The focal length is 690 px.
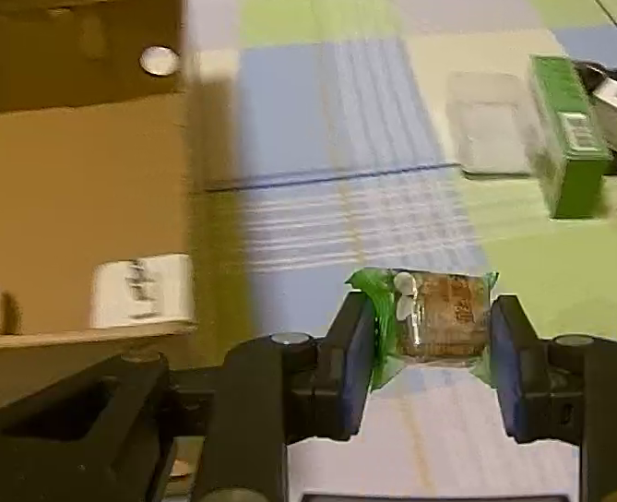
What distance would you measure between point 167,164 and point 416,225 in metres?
0.180

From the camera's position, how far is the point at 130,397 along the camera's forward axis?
0.091m

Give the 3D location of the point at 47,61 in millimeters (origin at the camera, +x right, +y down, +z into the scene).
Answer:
(-207, -137, 494)

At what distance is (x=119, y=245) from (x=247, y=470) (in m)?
0.375

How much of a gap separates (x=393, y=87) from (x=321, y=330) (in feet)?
0.801

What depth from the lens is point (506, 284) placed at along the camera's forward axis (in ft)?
1.317

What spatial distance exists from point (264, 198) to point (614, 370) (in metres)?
0.379

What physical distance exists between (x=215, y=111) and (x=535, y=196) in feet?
0.818

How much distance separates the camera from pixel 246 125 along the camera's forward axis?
1.681 feet

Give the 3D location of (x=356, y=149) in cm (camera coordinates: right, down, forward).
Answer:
(3.4, -7.3, 49.2)

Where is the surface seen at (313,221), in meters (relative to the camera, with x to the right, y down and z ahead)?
(0.003, -0.019, 0.443)

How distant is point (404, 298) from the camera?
0.490 feet

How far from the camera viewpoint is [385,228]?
437 mm

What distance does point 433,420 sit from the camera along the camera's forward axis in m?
0.341

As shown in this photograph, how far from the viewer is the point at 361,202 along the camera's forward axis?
45.4cm

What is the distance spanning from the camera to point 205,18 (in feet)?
2.041

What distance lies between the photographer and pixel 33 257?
423 mm

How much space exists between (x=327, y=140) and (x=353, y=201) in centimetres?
6.4
